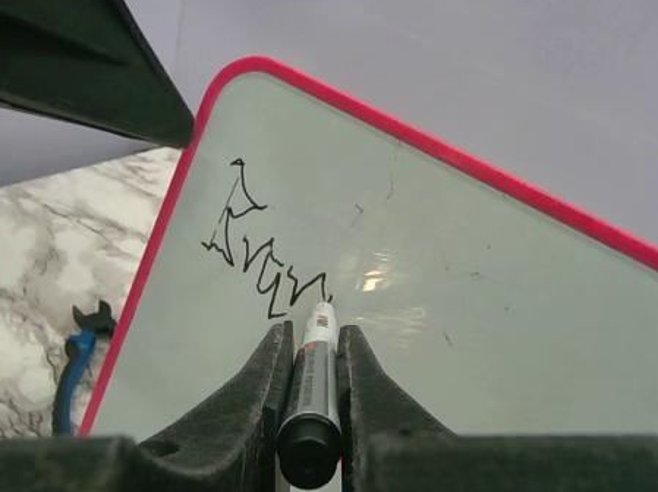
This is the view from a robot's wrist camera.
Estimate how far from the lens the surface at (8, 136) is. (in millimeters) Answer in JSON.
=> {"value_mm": 624}
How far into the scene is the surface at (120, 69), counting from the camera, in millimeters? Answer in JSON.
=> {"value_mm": 204}
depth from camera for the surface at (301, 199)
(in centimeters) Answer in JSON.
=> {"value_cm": 22.2}
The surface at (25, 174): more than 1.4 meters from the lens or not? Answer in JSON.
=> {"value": false}
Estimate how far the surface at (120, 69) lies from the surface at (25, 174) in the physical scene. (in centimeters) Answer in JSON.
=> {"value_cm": 53.2}
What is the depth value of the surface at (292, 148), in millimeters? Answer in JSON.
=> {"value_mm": 223}
